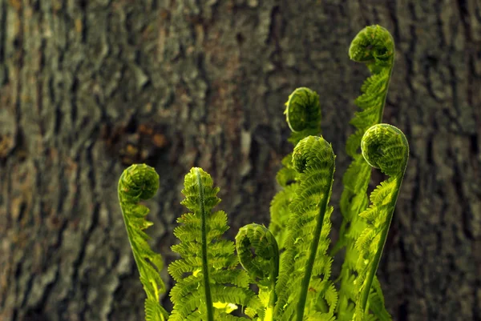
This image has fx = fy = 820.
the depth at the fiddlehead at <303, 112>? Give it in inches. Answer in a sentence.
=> The camera sees the fiddlehead at <303, 112> at a depth of 28.0 inches.
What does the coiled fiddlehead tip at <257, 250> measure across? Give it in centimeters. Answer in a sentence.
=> The real width of the coiled fiddlehead tip at <257, 250> is roughly 2.8 centimeters.
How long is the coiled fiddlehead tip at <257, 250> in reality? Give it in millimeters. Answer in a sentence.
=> Taking its longest dimension, the coiled fiddlehead tip at <257, 250> measures about 43 millimeters.
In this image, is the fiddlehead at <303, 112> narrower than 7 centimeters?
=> Yes.
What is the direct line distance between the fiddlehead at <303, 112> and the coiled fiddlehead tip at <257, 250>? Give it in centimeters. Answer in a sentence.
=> The distance separating the fiddlehead at <303, 112> and the coiled fiddlehead tip at <257, 250> is roughly 17.1 centimeters.
